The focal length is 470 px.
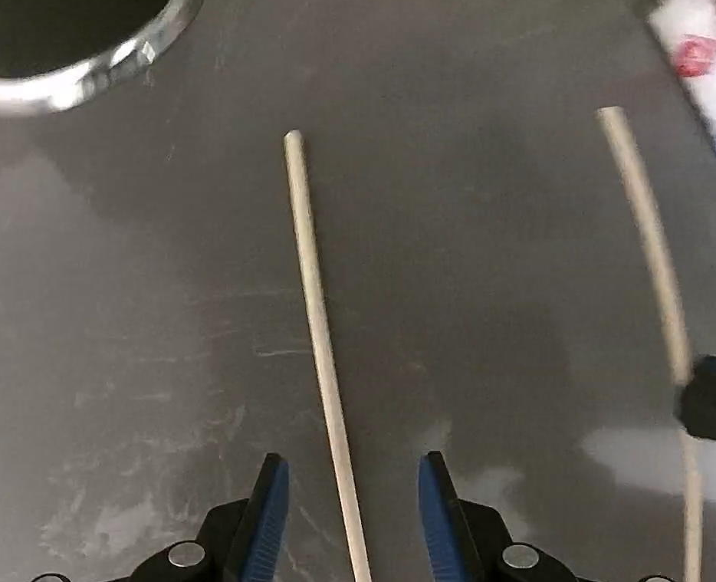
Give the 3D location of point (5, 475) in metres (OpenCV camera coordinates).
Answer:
(-0.120, 0.058, 0.119)

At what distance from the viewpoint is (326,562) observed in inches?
5.20

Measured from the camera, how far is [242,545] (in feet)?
0.26

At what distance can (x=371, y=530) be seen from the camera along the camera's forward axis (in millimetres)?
136

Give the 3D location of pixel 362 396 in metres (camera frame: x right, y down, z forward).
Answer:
(0.002, 0.033, 0.146)

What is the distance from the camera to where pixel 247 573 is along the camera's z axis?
73 mm

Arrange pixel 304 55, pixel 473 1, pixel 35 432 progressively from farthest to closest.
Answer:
pixel 473 1, pixel 304 55, pixel 35 432

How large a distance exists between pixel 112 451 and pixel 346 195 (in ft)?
0.37

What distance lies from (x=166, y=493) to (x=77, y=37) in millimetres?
162

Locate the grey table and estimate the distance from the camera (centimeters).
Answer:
(64, 266), 13.8 centimeters

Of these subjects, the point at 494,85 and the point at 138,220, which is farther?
the point at 494,85

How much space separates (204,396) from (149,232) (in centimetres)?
5.7

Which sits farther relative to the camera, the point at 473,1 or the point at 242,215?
the point at 473,1

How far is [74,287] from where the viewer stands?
0.14 meters

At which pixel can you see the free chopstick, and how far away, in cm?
(328, 373), 14.3 cm

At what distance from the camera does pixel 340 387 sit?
5.70 inches

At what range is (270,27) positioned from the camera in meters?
0.17

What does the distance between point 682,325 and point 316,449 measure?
0.17 metres

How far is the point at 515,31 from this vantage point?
19.5cm
